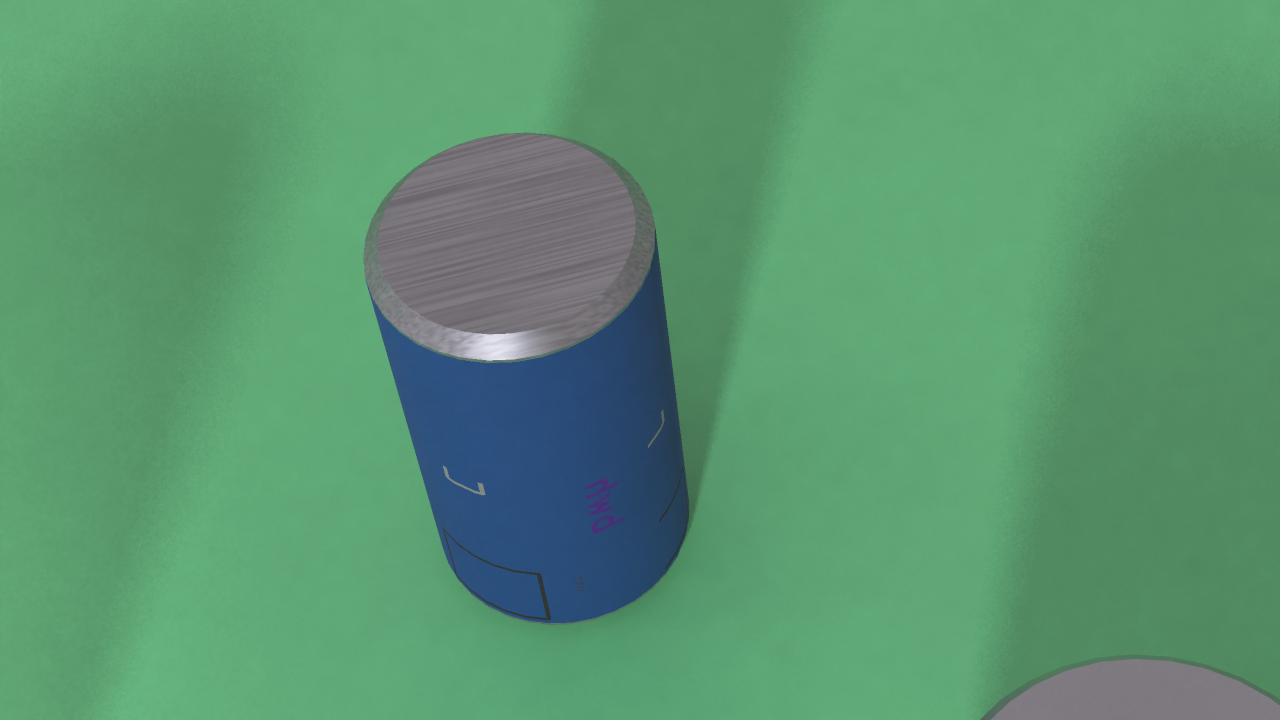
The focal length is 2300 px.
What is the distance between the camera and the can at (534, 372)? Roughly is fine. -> approximately 502 mm
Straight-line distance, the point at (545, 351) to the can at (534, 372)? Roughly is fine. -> approximately 7 mm
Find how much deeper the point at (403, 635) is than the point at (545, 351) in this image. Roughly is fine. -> approximately 98 mm
